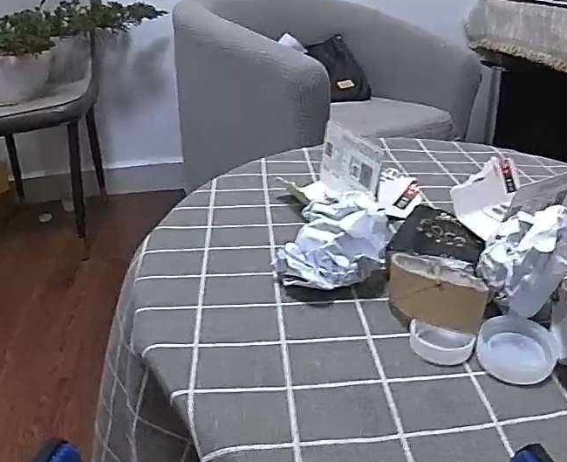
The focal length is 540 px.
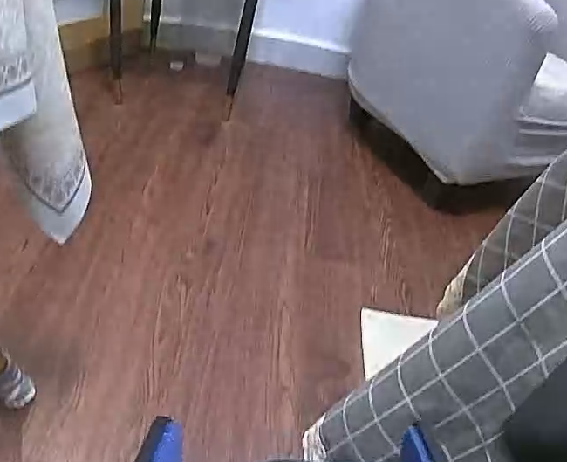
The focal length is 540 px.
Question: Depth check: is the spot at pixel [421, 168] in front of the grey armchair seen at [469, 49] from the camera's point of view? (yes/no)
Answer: no

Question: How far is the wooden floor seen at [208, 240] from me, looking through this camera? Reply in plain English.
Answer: The depth of the wooden floor seen at [208, 240] is 97.2 centimeters.

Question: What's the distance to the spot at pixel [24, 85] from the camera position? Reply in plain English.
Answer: From where the picture was taken, the spot at pixel [24, 85] is about 34.8 centimeters away.

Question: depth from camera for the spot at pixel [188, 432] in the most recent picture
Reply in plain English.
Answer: The camera is separated from the spot at pixel [188, 432] in the most recent picture by 66.0 centimeters.

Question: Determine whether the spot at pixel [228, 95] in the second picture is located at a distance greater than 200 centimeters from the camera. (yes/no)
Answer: no

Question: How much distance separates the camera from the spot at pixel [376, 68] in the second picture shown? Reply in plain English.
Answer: The spot at pixel [376, 68] in the second picture shown lies at roughly 125.5 centimeters from the camera.

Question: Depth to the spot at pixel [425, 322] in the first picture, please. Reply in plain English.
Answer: The depth of the spot at pixel [425, 322] in the first picture is 24.1 centimeters.

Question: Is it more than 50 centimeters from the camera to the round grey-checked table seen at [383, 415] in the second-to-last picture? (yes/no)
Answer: no

